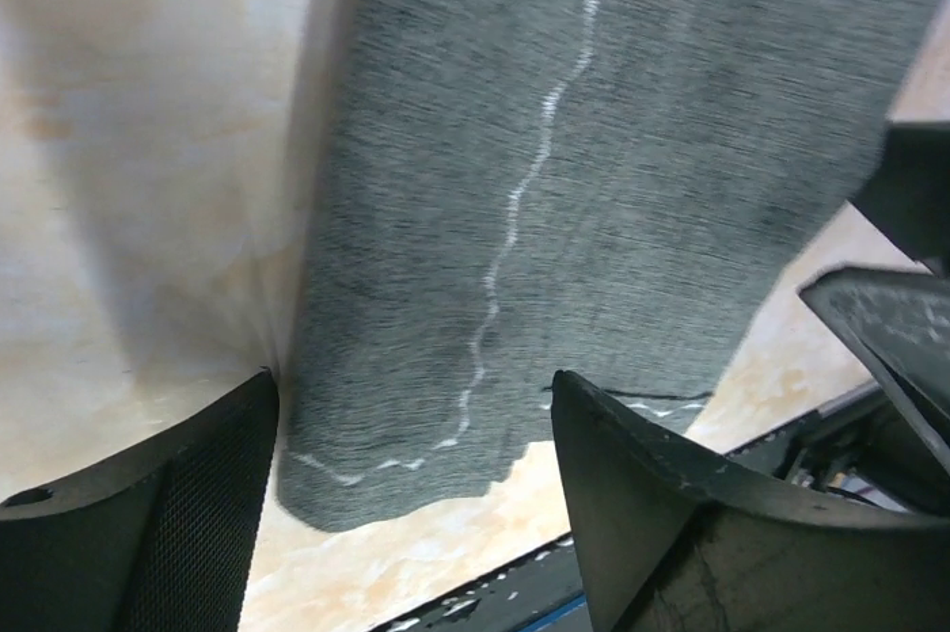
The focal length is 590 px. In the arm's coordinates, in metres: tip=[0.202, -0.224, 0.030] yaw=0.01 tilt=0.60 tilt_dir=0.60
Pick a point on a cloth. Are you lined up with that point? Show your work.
Cloth: at (605, 140)
Spot straight below the gripper: (399, 370)
Error right in the image ~ 0.062 m
Error up in the image ~ 0.052 m
Image right, in the arm's axes = (cos(yaw), sin(yaw)) = (cos(0.01), sin(0.01)) = (1.000, 0.010)
Image up, in the arm's axes = (-sin(yaw), cos(yaw)) = (-0.010, 1.000)
Move = error right * image right + error up * image up = 0.062 * (1.000, 0.010) + 0.052 * (-0.010, 1.000) = (0.061, 0.053) m
Goal = tip + move = (0.202, -0.224) + (0.061, 0.053) = (0.263, -0.171) m
Length of the move = sqrt(0.061**2 + 0.053**2) = 0.081 m
Lined up (within 0.02 m)? 0.081 >= 0.02, so no
